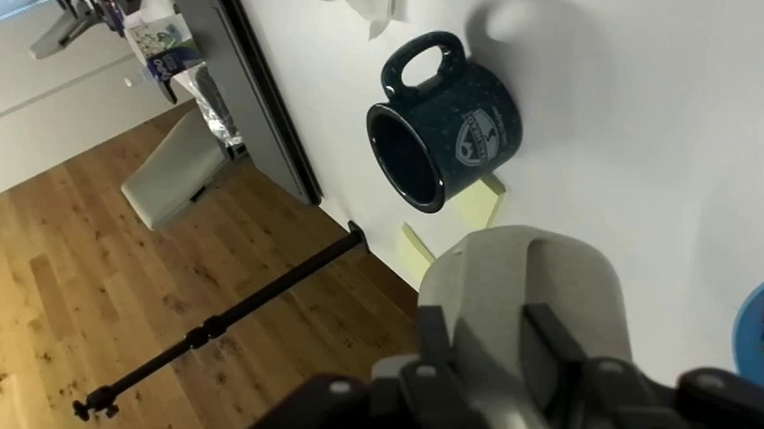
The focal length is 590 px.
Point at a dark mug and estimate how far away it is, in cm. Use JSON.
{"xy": [446, 130], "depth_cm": 46.1}
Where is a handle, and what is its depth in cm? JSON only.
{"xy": [439, 39], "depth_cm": 47.4}
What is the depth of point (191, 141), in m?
1.925
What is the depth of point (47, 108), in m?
3.780
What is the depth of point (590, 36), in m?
0.380
